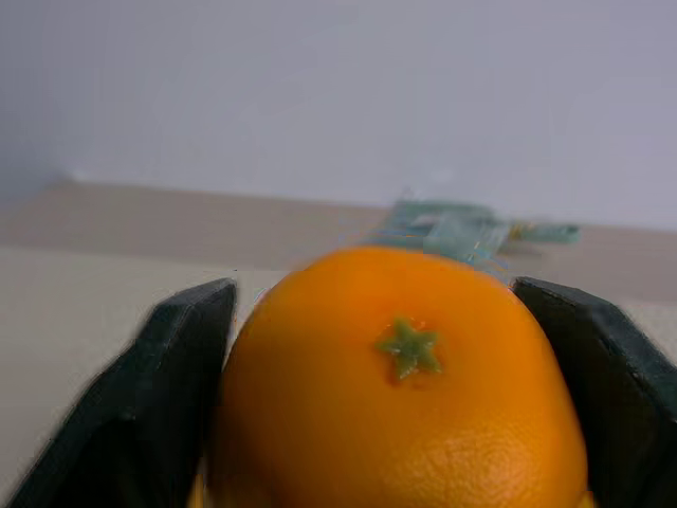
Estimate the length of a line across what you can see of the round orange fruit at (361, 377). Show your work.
True span ≈ 6.0 cm
Endpoints: (223, 377), (562, 377)
Span in the image = 562 - 223 = 339 px
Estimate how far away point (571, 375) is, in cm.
7.4
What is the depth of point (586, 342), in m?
0.070
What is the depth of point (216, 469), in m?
0.070
